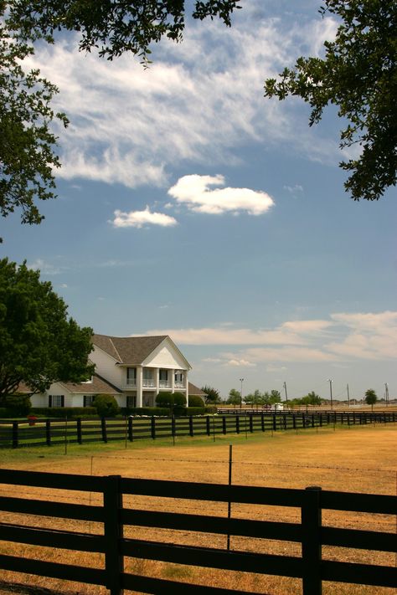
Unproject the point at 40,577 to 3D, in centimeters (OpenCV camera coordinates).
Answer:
(-213, 378, 793)

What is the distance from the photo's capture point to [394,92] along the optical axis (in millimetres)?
9539

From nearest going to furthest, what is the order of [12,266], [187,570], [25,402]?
[187,570] < [12,266] < [25,402]

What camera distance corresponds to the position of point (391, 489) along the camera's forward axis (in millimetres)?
15391

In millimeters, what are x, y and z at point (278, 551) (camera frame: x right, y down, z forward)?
(1254, 3991, 9227)

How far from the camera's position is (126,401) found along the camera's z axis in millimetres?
74250

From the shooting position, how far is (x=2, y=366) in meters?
45.8

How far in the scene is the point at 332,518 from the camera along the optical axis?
38.0 ft

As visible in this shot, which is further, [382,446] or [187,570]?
[382,446]

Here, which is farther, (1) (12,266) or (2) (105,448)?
(1) (12,266)

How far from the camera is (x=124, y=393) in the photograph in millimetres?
74062

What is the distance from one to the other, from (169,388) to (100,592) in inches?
2817

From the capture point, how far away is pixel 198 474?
17797mm

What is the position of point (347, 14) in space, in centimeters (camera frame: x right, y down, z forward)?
(249, -475, 988)

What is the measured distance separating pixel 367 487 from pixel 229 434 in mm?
23613

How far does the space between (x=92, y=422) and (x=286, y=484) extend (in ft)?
114

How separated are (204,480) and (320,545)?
11547mm

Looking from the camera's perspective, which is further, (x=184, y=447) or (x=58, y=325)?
(x=58, y=325)

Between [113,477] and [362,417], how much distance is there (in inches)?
2497

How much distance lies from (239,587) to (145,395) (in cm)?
7029

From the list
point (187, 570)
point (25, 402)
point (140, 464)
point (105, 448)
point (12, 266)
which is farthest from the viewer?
point (25, 402)

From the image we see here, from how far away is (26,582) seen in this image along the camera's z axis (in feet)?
24.9

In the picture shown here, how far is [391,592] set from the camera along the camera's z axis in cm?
761
